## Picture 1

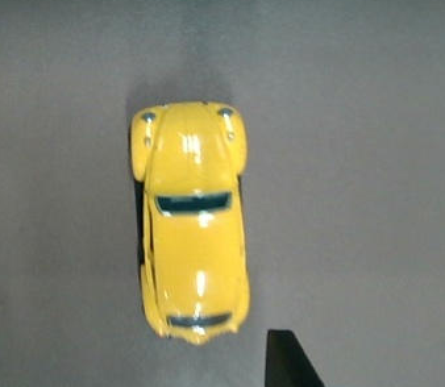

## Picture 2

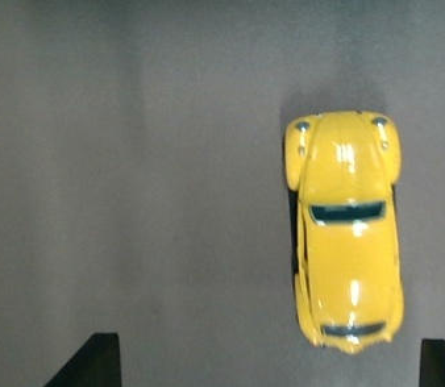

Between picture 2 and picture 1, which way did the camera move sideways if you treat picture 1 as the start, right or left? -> Left.
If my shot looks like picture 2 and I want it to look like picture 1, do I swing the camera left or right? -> Right.
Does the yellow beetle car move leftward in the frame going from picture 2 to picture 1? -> Yes.
